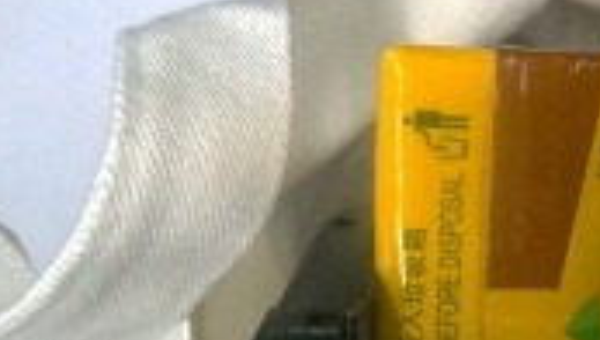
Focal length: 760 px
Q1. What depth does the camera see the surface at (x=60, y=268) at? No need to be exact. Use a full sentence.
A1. The surface at (x=60, y=268) sits 4 in from the camera.

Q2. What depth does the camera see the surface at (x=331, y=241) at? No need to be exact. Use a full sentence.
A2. The surface at (x=331, y=241) sits 4 in from the camera.

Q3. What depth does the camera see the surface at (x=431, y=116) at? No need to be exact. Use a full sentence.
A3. The surface at (x=431, y=116) sits 3 in from the camera.

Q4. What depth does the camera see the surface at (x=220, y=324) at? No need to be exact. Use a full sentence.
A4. The surface at (x=220, y=324) sits 6 in from the camera.

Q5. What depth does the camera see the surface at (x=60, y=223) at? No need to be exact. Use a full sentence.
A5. The surface at (x=60, y=223) sits 10 in from the camera.

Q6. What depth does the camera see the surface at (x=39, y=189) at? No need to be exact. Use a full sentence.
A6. The surface at (x=39, y=189) sits 10 in from the camera.

